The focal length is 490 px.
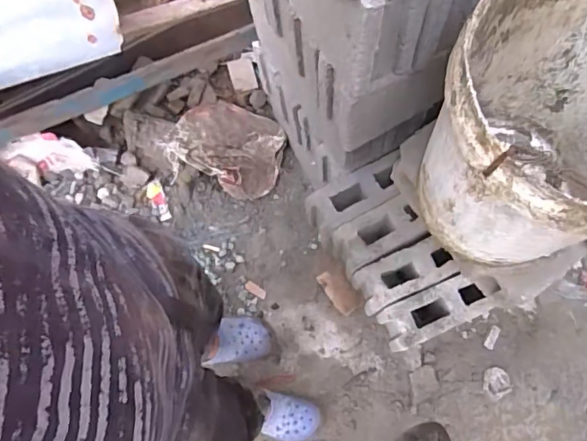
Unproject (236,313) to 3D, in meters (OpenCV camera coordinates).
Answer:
(-0.152, 0.256, 1.358)

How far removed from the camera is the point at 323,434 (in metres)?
1.285

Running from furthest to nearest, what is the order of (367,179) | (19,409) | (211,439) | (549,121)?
(367,179)
(549,121)
(211,439)
(19,409)

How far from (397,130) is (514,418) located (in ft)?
2.765

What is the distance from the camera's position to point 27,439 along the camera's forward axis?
0.256 m

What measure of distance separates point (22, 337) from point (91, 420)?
7.3 cm

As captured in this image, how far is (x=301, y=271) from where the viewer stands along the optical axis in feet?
4.572

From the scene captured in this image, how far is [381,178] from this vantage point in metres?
1.073

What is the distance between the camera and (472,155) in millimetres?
503

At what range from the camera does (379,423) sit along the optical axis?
49.92 inches

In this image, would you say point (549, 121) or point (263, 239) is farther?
point (263, 239)

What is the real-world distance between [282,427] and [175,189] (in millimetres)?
709

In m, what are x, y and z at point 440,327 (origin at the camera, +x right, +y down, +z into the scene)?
(0.302, 0.219, 0.965)

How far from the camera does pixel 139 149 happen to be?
1.429m

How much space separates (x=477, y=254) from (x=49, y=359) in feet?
2.007

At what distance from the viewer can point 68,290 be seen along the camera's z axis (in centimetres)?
30.0

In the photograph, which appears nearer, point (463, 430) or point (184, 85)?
point (463, 430)

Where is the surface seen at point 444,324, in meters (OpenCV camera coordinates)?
(0.310, 0.213, 0.964)

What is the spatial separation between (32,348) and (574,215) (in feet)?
1.514

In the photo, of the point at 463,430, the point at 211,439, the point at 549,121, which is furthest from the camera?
the point at 463,430

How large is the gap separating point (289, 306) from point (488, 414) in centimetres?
62.2

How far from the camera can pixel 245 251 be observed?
1407 millimetres

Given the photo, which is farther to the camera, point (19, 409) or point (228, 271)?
point (228, 271)
